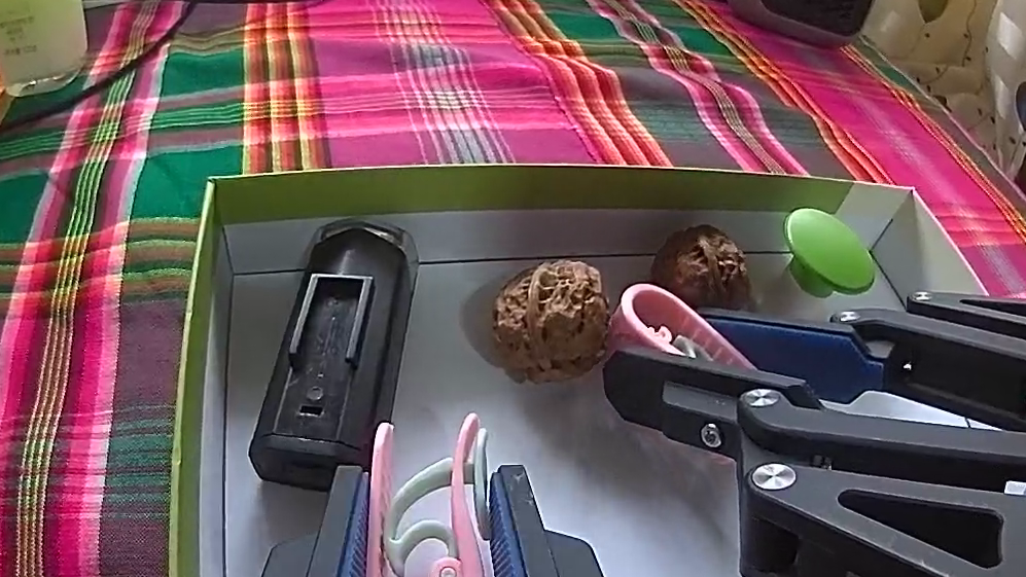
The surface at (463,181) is 32 mm above the table.
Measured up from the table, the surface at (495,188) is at 30 mm.
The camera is 134 mm above the table.
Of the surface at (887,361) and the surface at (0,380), the surface at (887,361) is higher.
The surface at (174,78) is 0 mm above the table.
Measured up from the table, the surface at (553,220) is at 18 mm.
